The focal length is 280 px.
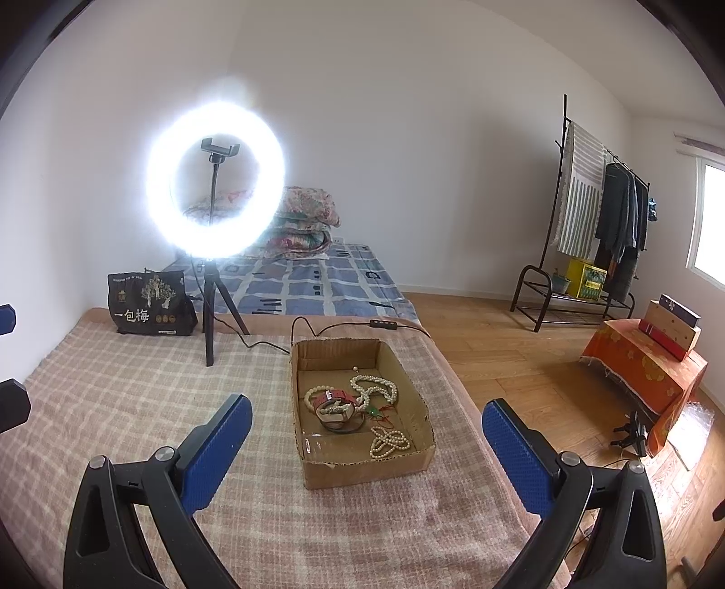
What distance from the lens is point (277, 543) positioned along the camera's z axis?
8.42 inches

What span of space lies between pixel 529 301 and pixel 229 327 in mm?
2180

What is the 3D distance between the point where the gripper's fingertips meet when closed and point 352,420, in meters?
0.30

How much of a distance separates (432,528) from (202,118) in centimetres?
67.6

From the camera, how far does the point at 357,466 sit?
271 millimetres

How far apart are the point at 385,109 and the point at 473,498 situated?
1.83 metres

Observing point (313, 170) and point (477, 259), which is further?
point (477, 259)

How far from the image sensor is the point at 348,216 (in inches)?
65.04

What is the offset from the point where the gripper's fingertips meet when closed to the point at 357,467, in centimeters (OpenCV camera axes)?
(-0.9, 12.9, 14.3)

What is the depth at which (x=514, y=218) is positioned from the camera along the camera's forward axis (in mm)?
1771

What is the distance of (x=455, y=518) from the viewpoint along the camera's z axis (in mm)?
263

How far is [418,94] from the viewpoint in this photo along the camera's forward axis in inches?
52.04

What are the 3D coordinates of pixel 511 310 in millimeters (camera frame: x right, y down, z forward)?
(1077, -37, 1859)

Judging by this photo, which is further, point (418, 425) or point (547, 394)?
point (547, 394)

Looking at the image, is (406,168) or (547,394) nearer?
(547,394)

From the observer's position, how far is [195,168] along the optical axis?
1128 millimetres

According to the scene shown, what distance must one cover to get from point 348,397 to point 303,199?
979 millimetres

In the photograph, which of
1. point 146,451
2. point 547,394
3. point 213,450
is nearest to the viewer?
point 213,450

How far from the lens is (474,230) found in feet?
5.87

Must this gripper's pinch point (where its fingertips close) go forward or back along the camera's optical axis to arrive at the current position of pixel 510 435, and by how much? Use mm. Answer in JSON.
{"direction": "back", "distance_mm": 49}

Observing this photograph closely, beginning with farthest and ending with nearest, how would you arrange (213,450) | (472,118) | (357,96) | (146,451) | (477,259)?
1. (477,259)
2. (472,118)
3. (357,96)
4. (146,451)
5. (213,450)

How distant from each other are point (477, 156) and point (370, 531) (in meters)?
1.99

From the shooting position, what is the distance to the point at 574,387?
105.9 cm

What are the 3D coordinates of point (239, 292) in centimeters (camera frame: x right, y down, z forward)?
(-40.4, -7.1, 83.2)

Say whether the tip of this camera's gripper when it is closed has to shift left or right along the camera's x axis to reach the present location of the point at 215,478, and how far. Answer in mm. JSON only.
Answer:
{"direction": "left", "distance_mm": 50}

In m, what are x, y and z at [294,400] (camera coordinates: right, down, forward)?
(-0.095, 0.115, 0.359)

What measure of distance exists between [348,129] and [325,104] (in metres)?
0.22
